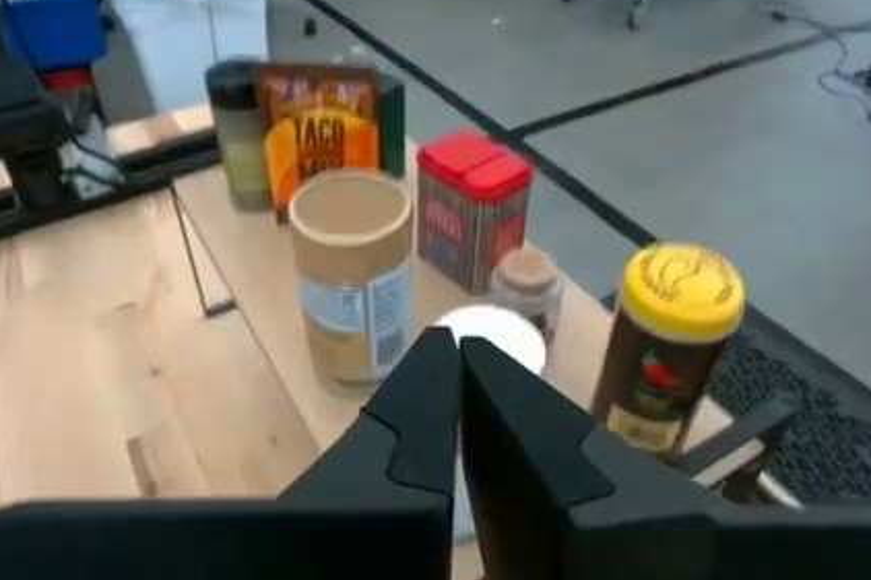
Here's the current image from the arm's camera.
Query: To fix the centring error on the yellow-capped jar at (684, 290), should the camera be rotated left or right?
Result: right
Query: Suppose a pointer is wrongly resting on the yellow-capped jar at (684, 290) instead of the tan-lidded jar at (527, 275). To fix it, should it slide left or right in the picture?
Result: left
